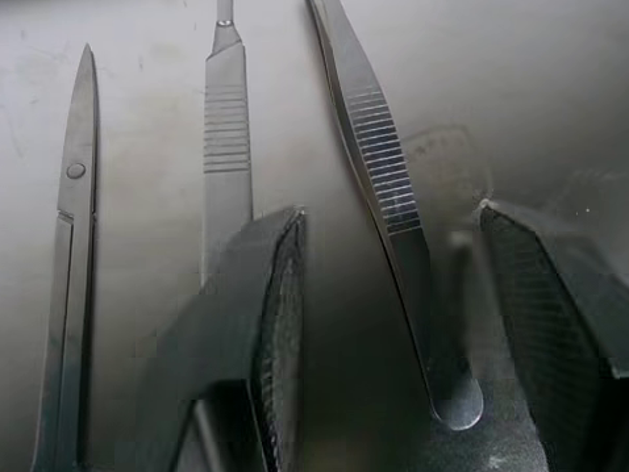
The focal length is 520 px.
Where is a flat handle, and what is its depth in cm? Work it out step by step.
Position in the image: (226, 115)
Opposite edges: (204, 116), (248, 116)
Apparent size = 248 - 204 = 44 px
True size ~ 1.0 cm
Depth = focal length * true size / apparent size = 520 * 1.0 / 44 = 11.8 cm
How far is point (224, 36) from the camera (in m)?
0.132
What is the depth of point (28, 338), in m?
0.095
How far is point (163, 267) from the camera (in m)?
0.102
